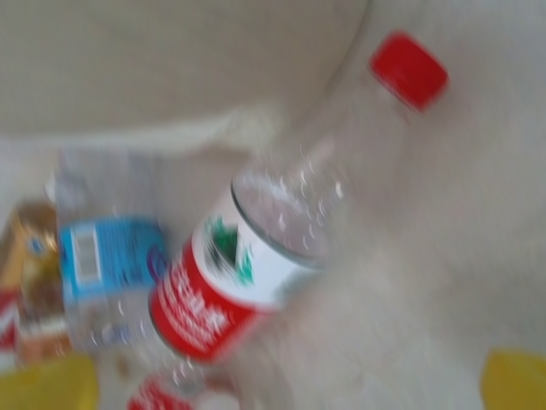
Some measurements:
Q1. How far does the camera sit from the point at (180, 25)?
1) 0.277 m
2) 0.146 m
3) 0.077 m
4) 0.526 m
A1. 2

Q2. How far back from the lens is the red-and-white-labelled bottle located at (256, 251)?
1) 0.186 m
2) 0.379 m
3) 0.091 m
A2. 1

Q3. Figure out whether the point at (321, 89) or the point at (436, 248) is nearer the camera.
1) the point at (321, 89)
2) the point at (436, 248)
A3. 2

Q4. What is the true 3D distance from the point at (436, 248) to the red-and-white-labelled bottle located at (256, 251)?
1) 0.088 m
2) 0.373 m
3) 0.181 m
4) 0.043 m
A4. 1

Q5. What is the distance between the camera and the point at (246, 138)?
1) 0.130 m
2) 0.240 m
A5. 2

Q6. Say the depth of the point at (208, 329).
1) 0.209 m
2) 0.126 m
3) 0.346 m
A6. 1

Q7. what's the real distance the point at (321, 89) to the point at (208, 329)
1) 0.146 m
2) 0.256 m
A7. 1

